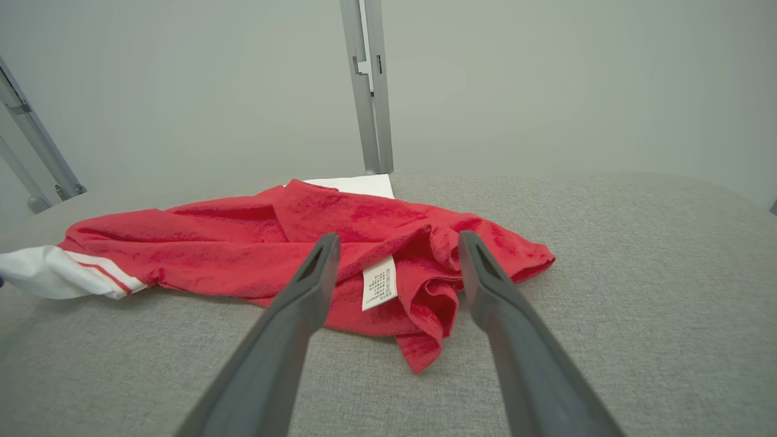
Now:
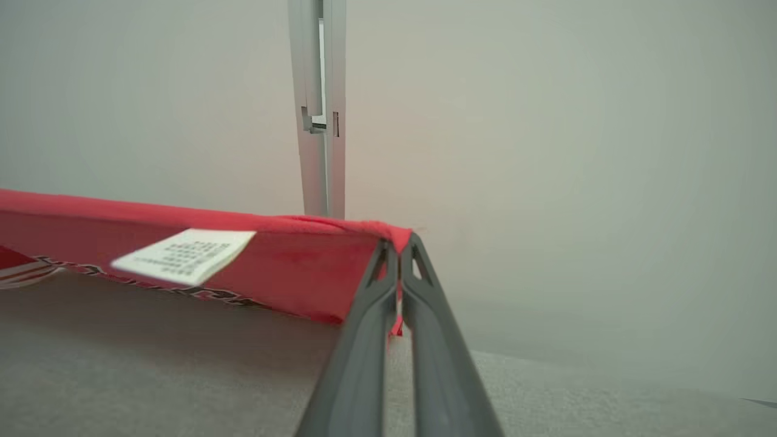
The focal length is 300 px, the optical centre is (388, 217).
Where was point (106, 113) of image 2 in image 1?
[207, 89]
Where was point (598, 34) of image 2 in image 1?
out of view
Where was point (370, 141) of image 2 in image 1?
[403, 71]
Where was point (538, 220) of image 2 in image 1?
[526, 107]
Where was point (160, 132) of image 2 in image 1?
[250, 95]
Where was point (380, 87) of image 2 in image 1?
[406, 31]
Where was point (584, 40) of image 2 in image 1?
out of view
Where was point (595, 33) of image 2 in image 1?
out of view
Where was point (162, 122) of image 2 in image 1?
[251, 88]
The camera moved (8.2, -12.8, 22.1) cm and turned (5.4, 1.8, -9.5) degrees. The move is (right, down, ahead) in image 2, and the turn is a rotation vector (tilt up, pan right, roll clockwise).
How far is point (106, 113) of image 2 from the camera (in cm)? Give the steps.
In image 1: (207, 89)
Lens distortion: too large to triangulate
Estimated depth ~ 49.4 cm
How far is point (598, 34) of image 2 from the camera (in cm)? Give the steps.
In image 1: out of view, so can't triangulate
Estimated depth ~ 33.7 cm
